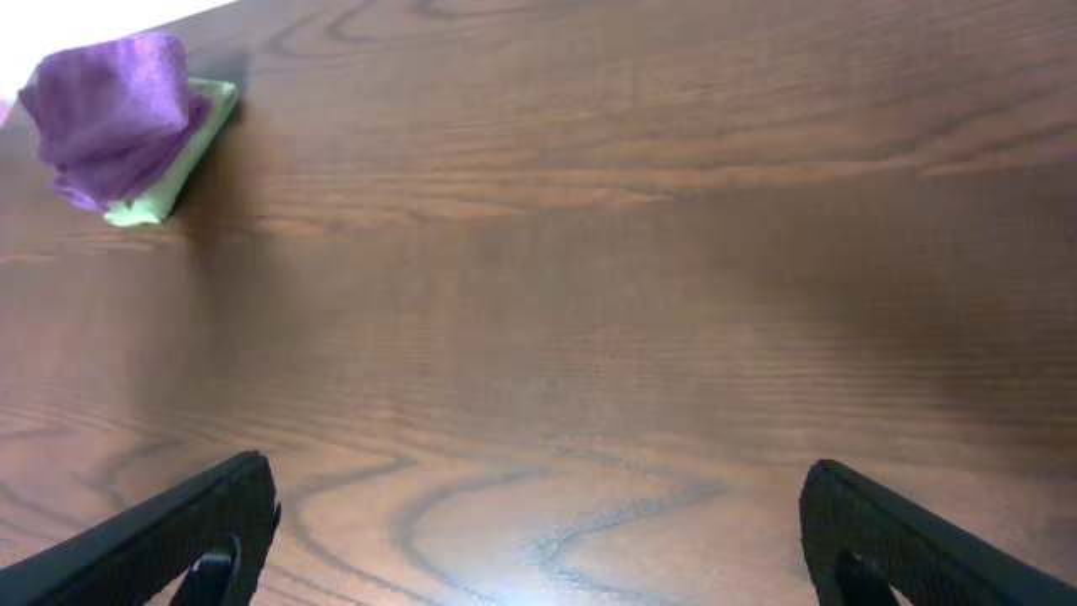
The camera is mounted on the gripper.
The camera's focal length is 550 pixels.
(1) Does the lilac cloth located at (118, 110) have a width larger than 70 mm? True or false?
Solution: true
